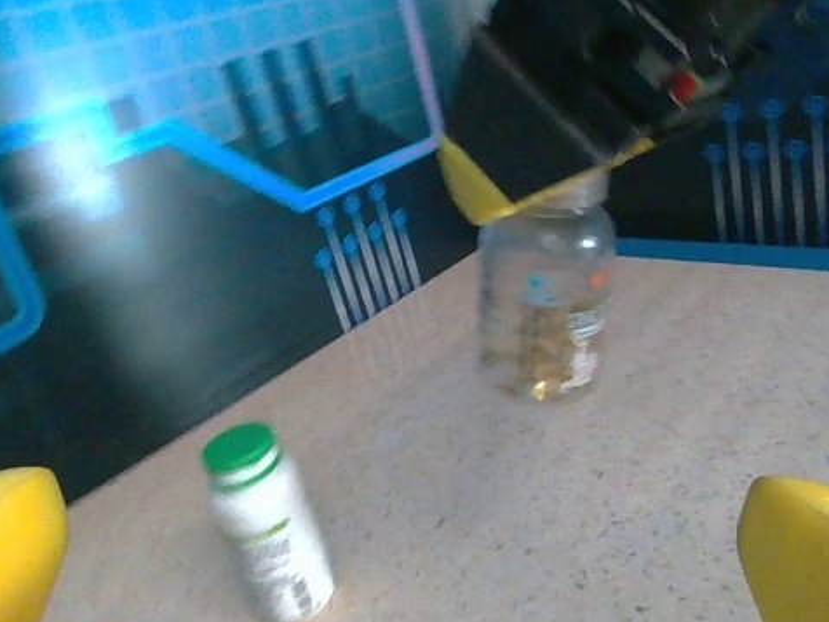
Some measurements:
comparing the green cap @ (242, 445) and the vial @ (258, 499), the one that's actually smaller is the green cap.
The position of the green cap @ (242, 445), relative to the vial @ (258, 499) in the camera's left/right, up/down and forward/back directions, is 10mm left, 25mm up and 8mm forward.
